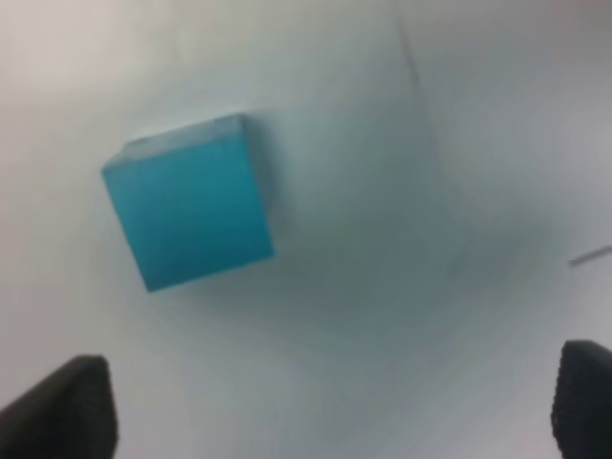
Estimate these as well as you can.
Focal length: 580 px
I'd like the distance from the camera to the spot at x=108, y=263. 19.4 cm
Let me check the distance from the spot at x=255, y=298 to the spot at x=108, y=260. 5.1 cm
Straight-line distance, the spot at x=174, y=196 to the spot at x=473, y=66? 10.6 cm
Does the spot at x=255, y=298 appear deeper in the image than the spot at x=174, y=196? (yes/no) yes
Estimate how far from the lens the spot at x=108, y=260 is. 19.3 cm
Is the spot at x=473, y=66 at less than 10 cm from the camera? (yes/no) no
